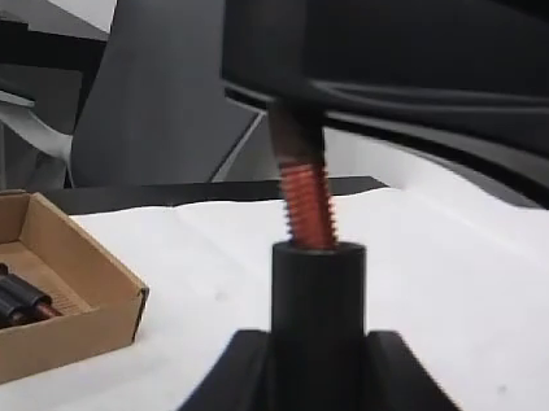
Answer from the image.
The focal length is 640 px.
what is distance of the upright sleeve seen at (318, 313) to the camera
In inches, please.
4.2
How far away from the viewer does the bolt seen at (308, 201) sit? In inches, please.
4.4
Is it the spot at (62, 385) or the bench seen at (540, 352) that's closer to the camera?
spot at (62, 385)
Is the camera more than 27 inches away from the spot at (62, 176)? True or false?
true
